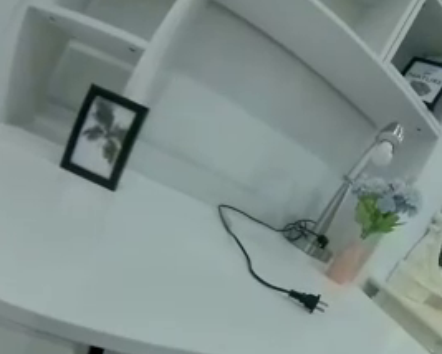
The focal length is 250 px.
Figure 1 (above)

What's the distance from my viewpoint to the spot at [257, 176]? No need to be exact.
30 inches.
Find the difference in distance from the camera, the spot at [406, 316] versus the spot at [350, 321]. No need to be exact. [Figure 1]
14 inches.
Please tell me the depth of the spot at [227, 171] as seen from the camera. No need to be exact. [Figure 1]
29 inches.
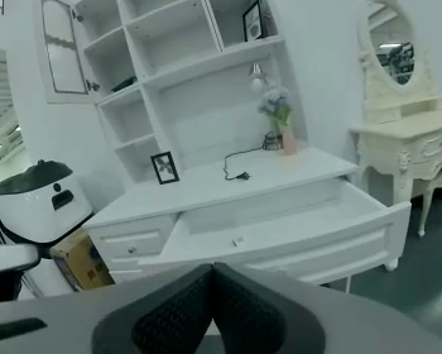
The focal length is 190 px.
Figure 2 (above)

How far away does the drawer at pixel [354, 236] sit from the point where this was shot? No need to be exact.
13 inches.
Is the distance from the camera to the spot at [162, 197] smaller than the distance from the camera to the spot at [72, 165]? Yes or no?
Yes.
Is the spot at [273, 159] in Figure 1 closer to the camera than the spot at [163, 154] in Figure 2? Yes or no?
Yes.
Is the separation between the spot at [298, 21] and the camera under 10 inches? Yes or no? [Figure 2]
No.
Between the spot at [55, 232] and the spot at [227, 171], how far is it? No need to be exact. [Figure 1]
21 inches.
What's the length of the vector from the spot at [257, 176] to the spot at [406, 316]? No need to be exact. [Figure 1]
31 inches.
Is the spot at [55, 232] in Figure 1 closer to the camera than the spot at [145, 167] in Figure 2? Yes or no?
Yes.
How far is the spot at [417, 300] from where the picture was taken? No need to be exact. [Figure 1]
32 inches.
